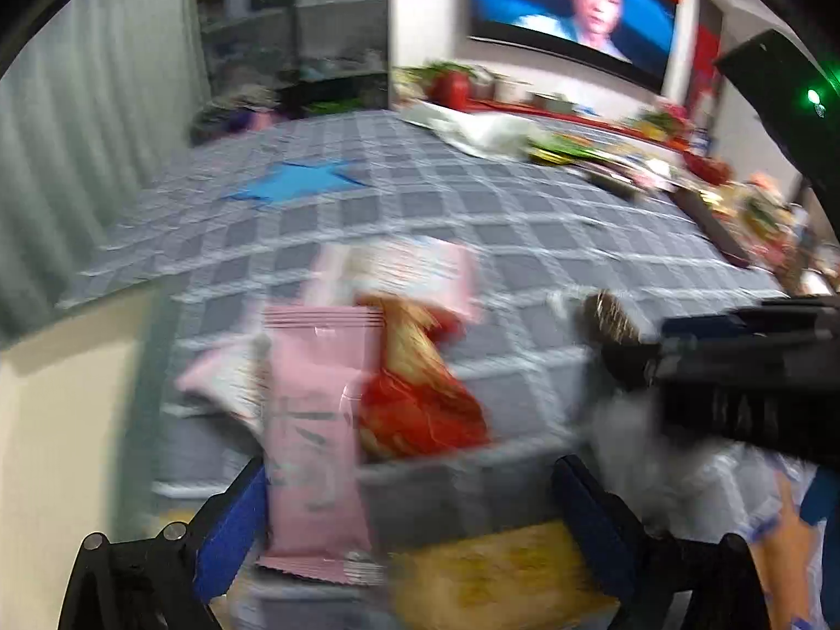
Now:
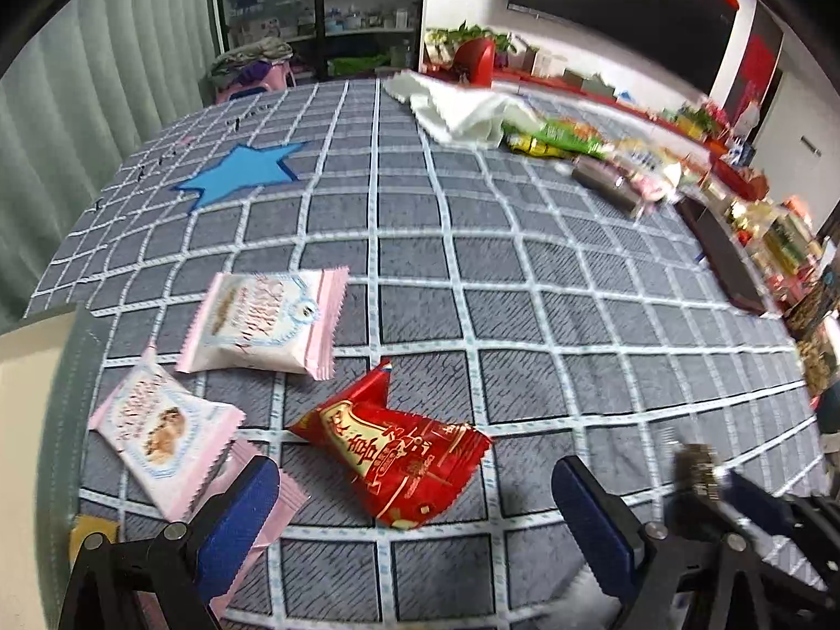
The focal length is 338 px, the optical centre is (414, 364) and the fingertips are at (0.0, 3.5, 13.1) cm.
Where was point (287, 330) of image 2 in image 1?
[436, 282]
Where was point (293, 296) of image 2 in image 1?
[432, 257]
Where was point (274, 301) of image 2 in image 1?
[414, 259]
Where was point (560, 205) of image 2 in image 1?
[581, 198]
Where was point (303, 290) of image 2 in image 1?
[440, 253]
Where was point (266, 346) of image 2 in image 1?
[419, 293]
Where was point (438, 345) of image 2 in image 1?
[555, 291]
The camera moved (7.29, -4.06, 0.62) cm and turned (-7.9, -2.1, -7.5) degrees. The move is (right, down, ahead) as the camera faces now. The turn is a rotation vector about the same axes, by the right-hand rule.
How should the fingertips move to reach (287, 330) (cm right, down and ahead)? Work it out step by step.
Same point in image 1: (436, 282)
Lens distortion: small
Corrected for the turn = (436, 282) rotated by (7.9, 2.1, 7.5) degrees = (464, 235)
Disparity in x = 464 - 287 = 177 px
Pixels from centre = 464 - 414 = 50 px
Depth = (focal length * move right - pixels from centre * move ahead) / disparity = (338 * 7.29 - 50 * 0.62) / 177 = (2464.02 - 31) / 177 = 2433.02 / 177 = 13.7 cm
Right of the camera ≈ -5.4 cm
Down from the camera ≈ -1.5 cm
Offset = (right, down, depth) - fingertips = (-5.4, -1.5, 13.7) - (0.0, 3.5, 13.1) = (-5.4, -5.0, 0.6) cm
Between the fingers? no
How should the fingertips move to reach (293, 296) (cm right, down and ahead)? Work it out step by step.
Same point in image 1: (432, 257)
Lens distortion: small
Corrected for the turn = (432, 257) rotated by (7.9, 2.1, 7.5) degrees = (464, 207)
Disparity in x = 464 - 293 = 171 px
Pixels from centre = 464 - 414 = 50 px
Depth = (focal length * move right - pixels from centre * move ahead) / disparity = (338 * 7.29 - 50 * 0.62) / 171 = (2464.02 - 31) / 171 = 2433.02 / 171 = 14.2 cm
Right of the camera ≈ -5.4 cm
Down from the camera ≈ -3.0 cm
Offset = (right, down, depth) - fingertips = (-5.4, -3.0, 14.2) - (0.0, 3.5, 13.1) = (-5.4, -6.5, 1.1) cm
Between the fingers? no
